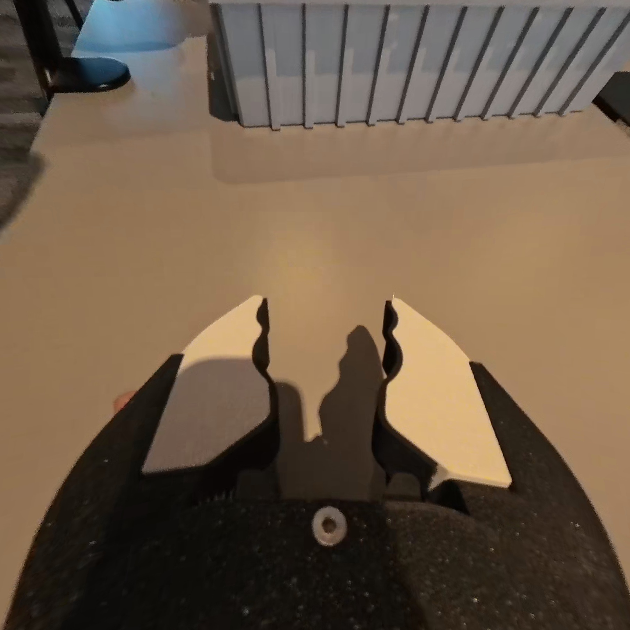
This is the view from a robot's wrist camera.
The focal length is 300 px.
### Not the pixel distance, the real one: how far is the surface at (406,78) from the surface at (404,495)?
~336 mm

### Guess how far the surface at (381,176) is from the lens.
~263 mm

### From the camera, how far is the surface at (406,78)?
~270 mm

### Along the camera's depth axis, how much farther is the surface at (169,81) than the surface at (477,575)?
~280 mm

### distance camera the surface at (249,293)
~200 mm

